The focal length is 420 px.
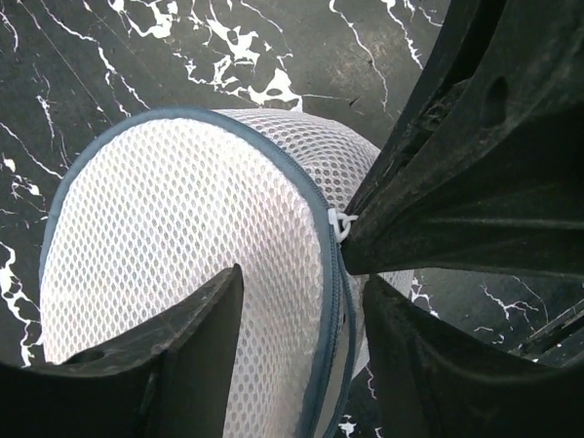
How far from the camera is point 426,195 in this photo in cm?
10.2

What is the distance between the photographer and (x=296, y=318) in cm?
12.9

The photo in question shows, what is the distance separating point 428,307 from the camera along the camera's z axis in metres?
0.285

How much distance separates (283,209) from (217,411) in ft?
0.200

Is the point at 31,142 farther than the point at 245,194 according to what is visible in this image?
Yes

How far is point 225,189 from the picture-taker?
0.479ft

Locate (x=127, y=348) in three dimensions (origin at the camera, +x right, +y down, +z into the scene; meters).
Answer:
(-0.031, 0.025, 0.080)

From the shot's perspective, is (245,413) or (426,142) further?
(245,413)

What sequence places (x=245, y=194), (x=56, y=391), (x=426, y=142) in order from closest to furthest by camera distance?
1. (x=56, y=391)
2. (x=426, y=142)
3. (x=245, y=194)

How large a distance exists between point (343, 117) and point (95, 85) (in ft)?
0.525

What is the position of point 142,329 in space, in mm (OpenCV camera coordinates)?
(-33, 24, 93)

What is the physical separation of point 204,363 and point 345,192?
0.246 feet

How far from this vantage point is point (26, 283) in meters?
0.285

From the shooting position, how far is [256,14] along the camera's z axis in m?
0.268

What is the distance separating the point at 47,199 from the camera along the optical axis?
0.280 m

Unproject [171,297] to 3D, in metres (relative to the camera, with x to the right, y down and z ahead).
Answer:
(-0.044, 0.029, 0.155)

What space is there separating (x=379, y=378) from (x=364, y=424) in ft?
0.695

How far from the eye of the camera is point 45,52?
271 millimetres

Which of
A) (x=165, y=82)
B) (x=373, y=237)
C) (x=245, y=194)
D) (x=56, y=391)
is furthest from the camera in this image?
(x=165, y=82)

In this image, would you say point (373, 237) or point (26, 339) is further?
point (26, 339)

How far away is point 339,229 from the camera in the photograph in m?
0.127

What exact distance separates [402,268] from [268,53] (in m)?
0.192
